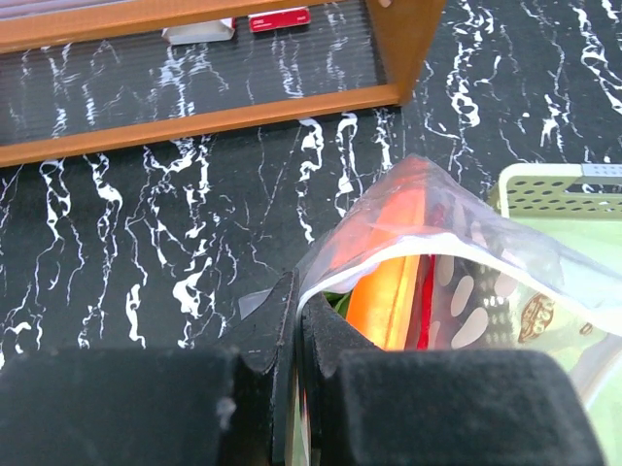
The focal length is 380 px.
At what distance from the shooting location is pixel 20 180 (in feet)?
1.322

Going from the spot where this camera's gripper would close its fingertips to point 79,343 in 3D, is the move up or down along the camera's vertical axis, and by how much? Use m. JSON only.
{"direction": "down", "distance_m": 0.082}

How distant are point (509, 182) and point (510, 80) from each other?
0.602ft

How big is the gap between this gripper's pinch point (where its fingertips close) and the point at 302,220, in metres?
0.231

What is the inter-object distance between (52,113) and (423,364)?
0.512 metres

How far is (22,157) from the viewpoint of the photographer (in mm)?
386

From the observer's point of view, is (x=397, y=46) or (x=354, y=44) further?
(x=354, y=44)

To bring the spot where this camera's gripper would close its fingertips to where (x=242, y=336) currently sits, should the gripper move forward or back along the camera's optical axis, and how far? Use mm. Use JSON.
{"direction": "back", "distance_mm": 64}

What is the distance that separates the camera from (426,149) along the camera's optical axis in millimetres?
395

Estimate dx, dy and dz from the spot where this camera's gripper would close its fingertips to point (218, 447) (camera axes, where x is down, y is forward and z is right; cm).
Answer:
(-0.1, -11.7, -0.5)

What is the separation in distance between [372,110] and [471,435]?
415mm

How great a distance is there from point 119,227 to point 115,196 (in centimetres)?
3.5

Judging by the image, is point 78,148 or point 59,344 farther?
point 78,148

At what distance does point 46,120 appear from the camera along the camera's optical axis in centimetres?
42.2

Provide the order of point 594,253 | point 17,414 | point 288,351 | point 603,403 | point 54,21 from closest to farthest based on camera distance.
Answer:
point 17,414 → point 288,351 → point 54,21 → point 603,403 → point 594,253

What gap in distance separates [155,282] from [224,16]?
0.790 feet

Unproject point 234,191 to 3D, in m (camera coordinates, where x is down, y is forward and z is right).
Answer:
(-0.045, 0.390, -0.071)

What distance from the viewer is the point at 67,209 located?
39.2cm

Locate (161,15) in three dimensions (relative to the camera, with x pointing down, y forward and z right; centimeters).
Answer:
(-15.0, 25.6, -9.7)

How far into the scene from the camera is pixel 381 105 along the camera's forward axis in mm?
412

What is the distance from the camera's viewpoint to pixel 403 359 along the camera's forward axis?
0.107 ft

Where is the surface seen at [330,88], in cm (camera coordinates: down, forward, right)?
(-16.2, 41.9, 3.0)

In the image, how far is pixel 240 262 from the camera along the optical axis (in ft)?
1.209

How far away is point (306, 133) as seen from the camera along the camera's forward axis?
405 millimetres

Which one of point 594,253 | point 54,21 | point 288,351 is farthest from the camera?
point 594,253

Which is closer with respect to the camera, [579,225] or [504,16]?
[579,225]

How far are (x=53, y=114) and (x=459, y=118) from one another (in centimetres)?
44.8
